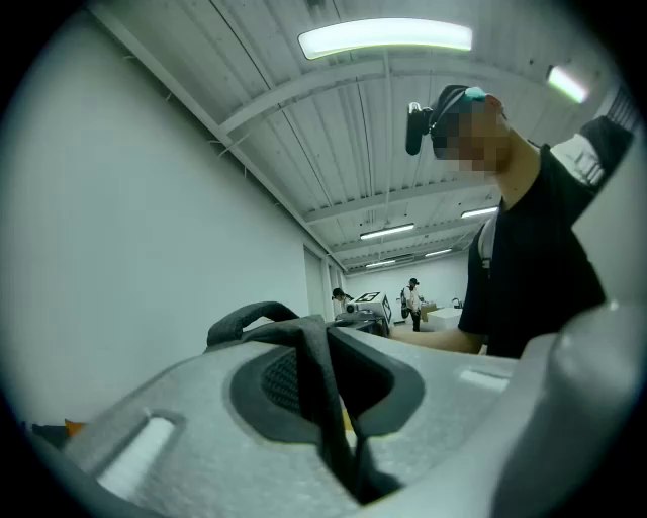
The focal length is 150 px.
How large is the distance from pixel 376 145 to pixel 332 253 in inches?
118.37

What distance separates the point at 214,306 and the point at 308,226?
2.105 meters

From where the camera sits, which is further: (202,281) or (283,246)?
(283,246)

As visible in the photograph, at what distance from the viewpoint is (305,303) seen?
2427 mm

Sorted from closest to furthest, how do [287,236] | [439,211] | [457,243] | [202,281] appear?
[202,281], [287,236], [439,211], [457,243]

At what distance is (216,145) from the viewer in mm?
1105

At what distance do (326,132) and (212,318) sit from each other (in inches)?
76.82

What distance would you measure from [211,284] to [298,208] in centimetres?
181.0

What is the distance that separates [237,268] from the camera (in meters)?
1.231

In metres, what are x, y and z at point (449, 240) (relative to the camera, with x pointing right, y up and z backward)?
(4.262, 0.562, -4.276)

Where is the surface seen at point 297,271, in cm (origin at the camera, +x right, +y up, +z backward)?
(-39.5, -23.2, -237.6)

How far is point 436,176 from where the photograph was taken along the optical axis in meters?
1.949

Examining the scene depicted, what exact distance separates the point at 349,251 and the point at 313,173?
2.827m

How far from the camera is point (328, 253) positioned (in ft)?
14.405

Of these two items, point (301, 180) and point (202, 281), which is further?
point (301, 180)

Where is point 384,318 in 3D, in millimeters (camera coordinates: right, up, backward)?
(126, -125, -286)

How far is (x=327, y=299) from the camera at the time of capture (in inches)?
152.12

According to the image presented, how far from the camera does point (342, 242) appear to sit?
413.2 centimetres

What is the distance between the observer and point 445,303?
442.5 centimetres

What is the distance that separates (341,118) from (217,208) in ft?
4.685

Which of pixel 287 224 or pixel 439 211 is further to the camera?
pixel 439 211

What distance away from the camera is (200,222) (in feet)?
3.092

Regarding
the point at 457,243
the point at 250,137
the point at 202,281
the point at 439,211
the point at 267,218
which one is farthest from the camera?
the point at 457,243
